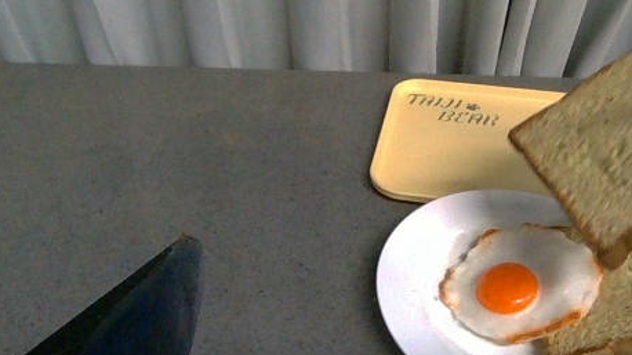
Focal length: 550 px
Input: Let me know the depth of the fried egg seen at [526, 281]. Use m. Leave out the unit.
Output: 0.374
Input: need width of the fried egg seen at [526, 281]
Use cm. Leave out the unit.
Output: 9.0
